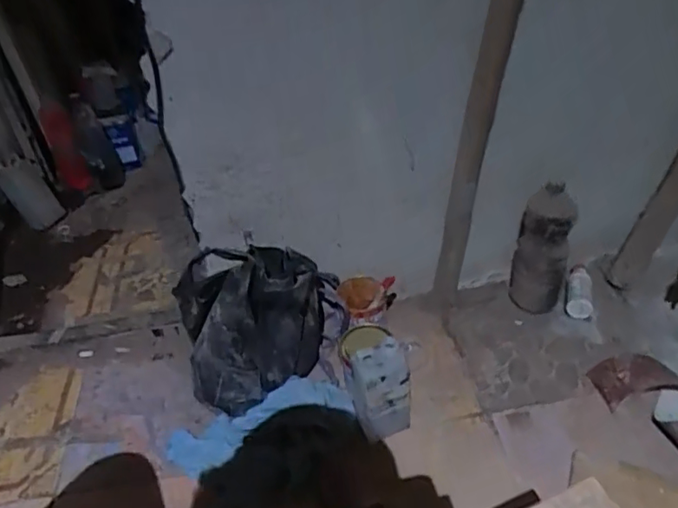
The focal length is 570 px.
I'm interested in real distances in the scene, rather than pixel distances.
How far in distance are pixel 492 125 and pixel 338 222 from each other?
0.367 m

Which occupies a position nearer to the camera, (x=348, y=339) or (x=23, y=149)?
(x=348, y=339)

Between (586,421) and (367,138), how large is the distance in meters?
0.642

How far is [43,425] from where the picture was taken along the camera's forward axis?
113.5 cm

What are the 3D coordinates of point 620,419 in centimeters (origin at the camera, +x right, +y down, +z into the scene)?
(50.2, 29.4, 101.3)

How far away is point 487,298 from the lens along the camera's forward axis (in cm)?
128.2

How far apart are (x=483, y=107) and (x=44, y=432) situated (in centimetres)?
102.5

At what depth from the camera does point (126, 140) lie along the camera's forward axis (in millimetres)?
1713

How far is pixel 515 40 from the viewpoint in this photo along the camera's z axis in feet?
2.994

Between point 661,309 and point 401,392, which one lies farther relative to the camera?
point 661,309

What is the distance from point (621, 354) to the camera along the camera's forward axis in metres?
1.077

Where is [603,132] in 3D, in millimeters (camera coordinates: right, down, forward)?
(525, -242, 1127)

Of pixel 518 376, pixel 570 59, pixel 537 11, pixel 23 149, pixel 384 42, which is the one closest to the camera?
pixel 384 42

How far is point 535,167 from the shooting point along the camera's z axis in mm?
1132

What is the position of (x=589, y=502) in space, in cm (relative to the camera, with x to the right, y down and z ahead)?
(22.8, 22.6, 51.7)

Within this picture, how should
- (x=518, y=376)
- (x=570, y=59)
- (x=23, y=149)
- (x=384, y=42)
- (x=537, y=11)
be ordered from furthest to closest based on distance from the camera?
(x=23, y=149), (x=518, y=376), (x=570, y=59), (x=537, y=11), (x=384, y=42)

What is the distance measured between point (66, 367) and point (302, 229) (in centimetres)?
60.3

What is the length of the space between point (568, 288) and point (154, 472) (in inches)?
35.29

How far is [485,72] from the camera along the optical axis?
928 millimetres

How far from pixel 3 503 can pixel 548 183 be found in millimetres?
1161

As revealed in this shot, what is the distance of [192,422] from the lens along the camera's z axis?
1.124 meters

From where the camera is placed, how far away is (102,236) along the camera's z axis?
157.8cm

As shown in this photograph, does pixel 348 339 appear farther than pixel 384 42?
Yes
